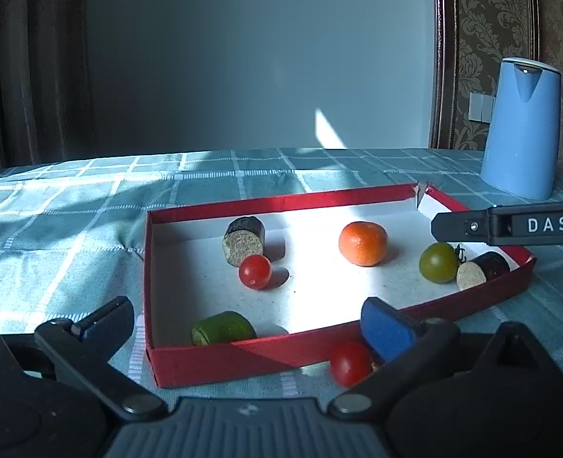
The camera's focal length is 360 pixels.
(1) Find the depth of point (129, 268). Answer in inches. Leave out the unit.
Solution: 11.4
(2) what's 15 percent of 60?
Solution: 15 percent of 60 is 9.
(3) I'd like to know the distance between the green chunk located at (224, 327) and the red tray located at (210, 363). Answer in inches. Leave out the unit.
Solution: 0.9
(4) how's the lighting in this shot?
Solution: bright light falls across parts of the table and tray, while the background and the gripper are fairly dark.
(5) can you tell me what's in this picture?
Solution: a gripper is in front of a red-rimmed tray with a white inside, holding small red, orange, green and dark vegetable-like pieces, on a teal checked tablecloth with a blue jug off to the right.
